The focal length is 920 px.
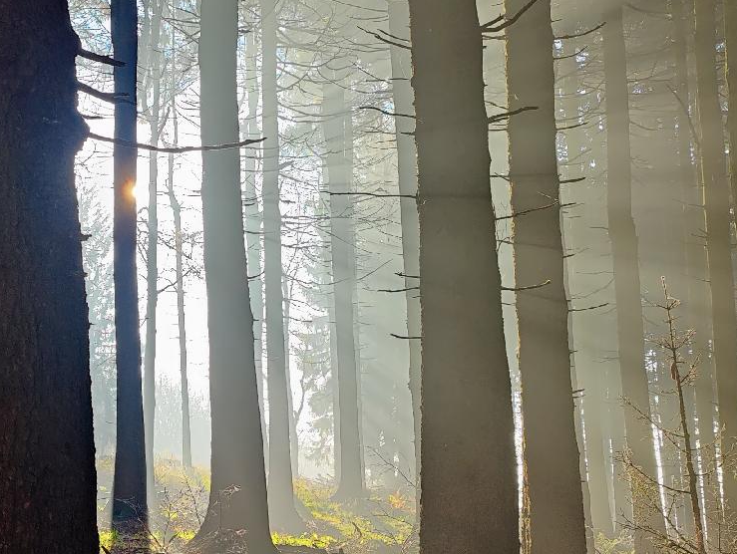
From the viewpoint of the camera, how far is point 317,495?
997 inches

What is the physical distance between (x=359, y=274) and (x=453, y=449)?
1883cm

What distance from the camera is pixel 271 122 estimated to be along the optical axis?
2018cm

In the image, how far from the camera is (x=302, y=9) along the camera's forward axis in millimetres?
20301

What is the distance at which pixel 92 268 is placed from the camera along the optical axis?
90.5 feet

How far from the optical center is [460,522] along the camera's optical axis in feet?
21.3

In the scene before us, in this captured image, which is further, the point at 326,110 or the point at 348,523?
the point at 326,110

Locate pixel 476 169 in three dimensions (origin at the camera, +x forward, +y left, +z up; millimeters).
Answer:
(6770, -712, 764)

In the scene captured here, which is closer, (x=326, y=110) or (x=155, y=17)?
(x=155, y=17)

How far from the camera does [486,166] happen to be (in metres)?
6.96

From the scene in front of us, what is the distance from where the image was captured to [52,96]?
11.0 feet

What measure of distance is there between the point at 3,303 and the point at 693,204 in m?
20.8

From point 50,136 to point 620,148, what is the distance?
13815 millimetres

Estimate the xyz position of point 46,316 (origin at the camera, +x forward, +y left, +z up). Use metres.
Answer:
(3.27, 1.20, -0.15)

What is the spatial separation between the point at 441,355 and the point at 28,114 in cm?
398

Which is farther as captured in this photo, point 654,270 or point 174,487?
point 654,270

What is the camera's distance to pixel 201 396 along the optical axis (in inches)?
1931

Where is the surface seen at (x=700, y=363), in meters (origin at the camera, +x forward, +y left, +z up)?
(23.57, -7.42, -1.96)

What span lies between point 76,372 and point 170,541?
289 inches

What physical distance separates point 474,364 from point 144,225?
552 inches

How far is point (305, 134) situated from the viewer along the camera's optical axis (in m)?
21.0

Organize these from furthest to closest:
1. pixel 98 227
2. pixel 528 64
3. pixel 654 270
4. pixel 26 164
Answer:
pixel 654 270, pixel 98 227, pixel 528 64, pixel 26 164

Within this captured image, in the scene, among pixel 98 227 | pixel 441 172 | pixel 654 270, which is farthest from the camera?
pixel 654 270
